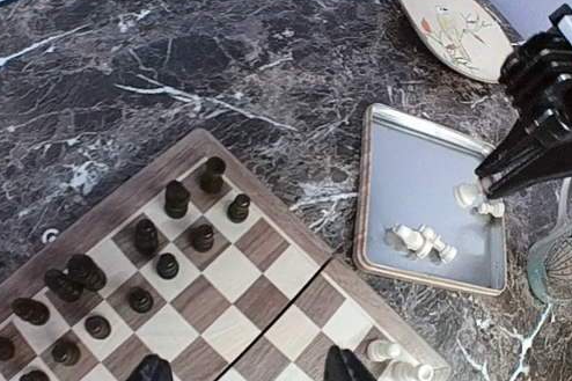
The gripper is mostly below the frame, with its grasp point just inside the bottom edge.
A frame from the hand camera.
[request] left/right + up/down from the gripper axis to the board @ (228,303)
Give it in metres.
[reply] 0.011 m left, 0.105 m down.
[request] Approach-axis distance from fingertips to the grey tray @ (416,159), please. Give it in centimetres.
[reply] 28.1 cm.
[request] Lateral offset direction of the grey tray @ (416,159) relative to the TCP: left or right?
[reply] Right.
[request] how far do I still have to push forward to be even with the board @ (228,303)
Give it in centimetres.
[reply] 13.2 cm.
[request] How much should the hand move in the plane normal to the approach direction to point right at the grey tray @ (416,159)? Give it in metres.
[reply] 0.173 m right, 0.064 m down.
